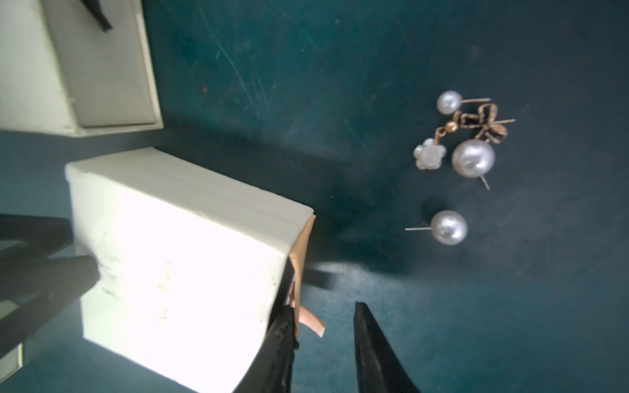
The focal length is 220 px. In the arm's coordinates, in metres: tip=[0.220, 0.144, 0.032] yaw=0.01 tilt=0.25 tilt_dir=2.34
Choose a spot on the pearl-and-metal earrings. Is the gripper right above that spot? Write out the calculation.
Pearl-and-metal earrings: pixel (473, 158)
Spot straight below the gripper: (325, 279)
Offset right in the image ≈ 0.058 m
Offset up in the image ≈ 0.063 m
Image right, in the arm's axes = (cos(yaw), sin(yaw)) = (cos(0.01), sin(0.01)) = (1.000, 0.010)
Image up, in the arm's axes = (-sin(yaw), cos(yaw)) = (-0.010, 1.000)
Move = offset right × image right + offset up × image up = 0.058 × (1.000, 0.010) + 0.063 × (-0.010, 1.000) = (0.057, 0.064) m
Goal = tip + move = (0.220, 0.144) + (0.057, 0.064) = (0.277, 0.208) m
Distance to move = √(0.057² + 0.064²) = 0.086 m
Lined up (within 0.02 m)? 0.086 ≥ 0.02, so no
